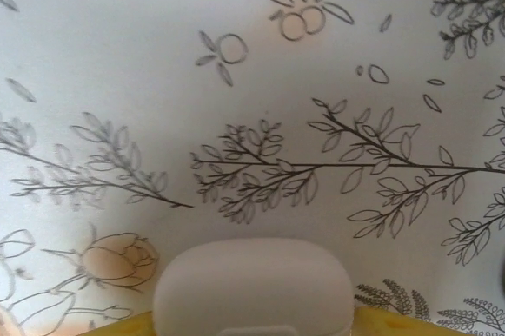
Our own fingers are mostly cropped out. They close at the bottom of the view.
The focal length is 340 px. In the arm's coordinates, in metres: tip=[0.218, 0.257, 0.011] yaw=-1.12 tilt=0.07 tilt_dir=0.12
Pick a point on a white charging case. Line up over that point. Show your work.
White charging case: at (253, 321)
Where the gripper would land: (263, 324)
Error right in the picture ≈ -0.002 m
Error up in the picture ≈ 0.017 m
Picture right, in the arm's axes = (cos(yaw), sin(yaw)) = (cos(-1.12), sin(-1.12)) = (0.436, -0.900)
Picture up, in the arm's axes = (-sin(yaw), cos(yaw)) = (0.900, 0.436)
Move = error right · picture right + error up · picture up = -0.002 · (0.436, -0.900) + 0.017 · (0.900, 0.436) = (0.014, 0.009) m
Target = tip + move = (0.218, 0.257) + (0.014, 0.009) = (0.232, 0.266) m
Distance to move = √(0.014² + 0.009²) = 0.017 m
Already lined up (within 0.02 m)? 0.017 < 0.02, so yes
